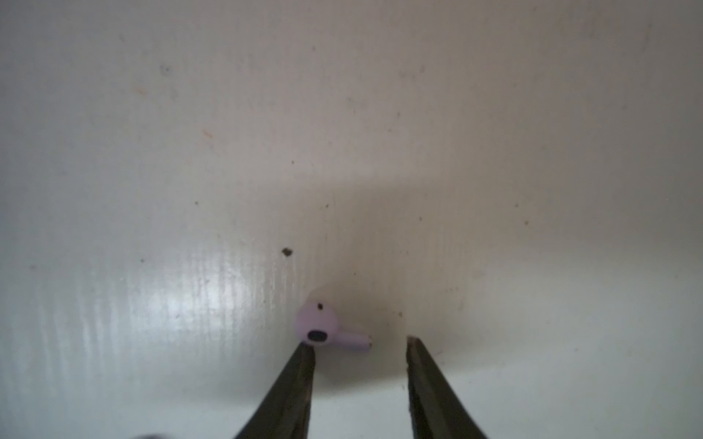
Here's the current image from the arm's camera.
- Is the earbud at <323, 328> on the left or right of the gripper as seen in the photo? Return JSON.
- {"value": "left"}
